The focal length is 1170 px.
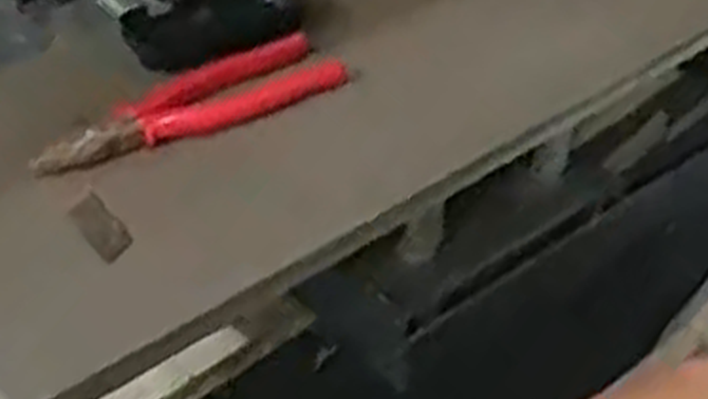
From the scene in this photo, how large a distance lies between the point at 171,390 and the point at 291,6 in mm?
247

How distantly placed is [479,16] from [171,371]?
0.283 m

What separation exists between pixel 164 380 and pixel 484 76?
24.8cm

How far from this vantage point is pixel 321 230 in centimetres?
56.0

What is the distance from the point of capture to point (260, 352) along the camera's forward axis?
2.232ft

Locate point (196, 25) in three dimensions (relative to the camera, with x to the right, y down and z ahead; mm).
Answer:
(-96, -105, 706)

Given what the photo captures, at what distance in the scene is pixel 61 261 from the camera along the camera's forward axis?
0.544 m

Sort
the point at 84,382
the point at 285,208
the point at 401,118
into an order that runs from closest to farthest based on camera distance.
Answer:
the point at 84,382
the point at 285,208
the point at 401,118

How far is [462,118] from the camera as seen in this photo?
0.633 meters

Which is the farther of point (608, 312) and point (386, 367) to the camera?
point (608, 312)

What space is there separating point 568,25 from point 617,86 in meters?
0.055

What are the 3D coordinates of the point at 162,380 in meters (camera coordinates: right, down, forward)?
(-0.107, 0.101, 0.648)

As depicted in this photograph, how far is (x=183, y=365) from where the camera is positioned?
2.141 ft

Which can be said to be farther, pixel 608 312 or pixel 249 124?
pixel 608 312

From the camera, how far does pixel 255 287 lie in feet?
1.762

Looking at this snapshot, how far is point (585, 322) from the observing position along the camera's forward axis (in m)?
0.827

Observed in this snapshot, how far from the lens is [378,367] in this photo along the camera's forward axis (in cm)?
67.9

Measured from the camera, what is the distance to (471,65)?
672 mm

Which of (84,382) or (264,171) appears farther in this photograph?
(264,171)

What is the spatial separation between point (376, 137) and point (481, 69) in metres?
0.091

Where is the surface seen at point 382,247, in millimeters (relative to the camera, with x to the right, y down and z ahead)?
(16, 27, 664)

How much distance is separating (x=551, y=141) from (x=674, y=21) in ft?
0.372

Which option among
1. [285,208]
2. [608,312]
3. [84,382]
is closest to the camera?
[84,382]
